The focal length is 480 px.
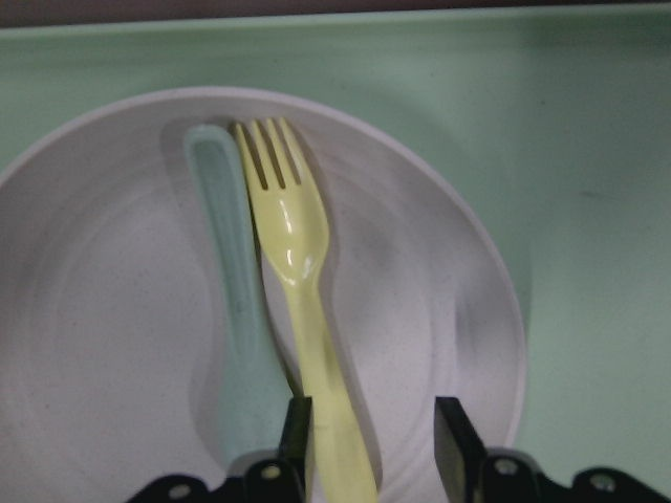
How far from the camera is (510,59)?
6.50 inches

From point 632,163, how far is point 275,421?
0.16 metres

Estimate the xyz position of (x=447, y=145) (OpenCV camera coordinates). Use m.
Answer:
(0.037, -0.036, 0.171)

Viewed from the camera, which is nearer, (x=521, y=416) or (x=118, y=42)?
(x=118, y=42)

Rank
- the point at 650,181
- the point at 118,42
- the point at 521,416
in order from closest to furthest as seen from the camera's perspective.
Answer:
the point at 118,42, the point at 650,181, the point at 521,416

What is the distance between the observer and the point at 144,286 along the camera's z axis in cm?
17.6

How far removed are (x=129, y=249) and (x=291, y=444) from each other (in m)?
0.09

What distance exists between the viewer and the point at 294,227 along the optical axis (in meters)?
0.16

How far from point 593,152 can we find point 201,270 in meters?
0.15

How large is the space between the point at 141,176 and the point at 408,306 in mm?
106

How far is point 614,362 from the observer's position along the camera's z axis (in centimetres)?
19.6

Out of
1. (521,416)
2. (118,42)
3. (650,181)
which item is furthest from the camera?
(521,416)

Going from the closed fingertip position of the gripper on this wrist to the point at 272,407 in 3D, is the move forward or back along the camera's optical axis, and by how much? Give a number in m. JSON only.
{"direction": "forward", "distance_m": 0.022}

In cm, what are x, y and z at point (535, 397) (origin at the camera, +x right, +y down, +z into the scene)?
(7.9, 6.1, 19.9)

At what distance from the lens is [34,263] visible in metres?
0.17

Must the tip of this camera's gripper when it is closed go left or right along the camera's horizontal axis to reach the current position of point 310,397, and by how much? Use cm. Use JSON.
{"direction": "left", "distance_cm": 2.1}

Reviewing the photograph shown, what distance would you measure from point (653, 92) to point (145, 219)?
0.606ft

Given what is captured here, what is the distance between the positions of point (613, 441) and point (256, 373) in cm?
15.4

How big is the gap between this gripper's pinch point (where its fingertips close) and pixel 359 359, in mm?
34

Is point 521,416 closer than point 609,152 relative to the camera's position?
No

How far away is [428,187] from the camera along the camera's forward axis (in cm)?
16.4

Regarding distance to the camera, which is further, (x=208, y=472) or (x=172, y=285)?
(x=208, y=472)

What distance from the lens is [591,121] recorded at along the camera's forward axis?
172 millimetres

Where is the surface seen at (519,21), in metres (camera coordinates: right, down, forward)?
(0.059, -0.076, 0.162)

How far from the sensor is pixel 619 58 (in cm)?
16.7

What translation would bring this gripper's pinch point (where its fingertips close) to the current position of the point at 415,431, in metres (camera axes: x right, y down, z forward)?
(0.019, 0.015, 0.039)

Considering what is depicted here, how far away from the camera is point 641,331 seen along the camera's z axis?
193mm
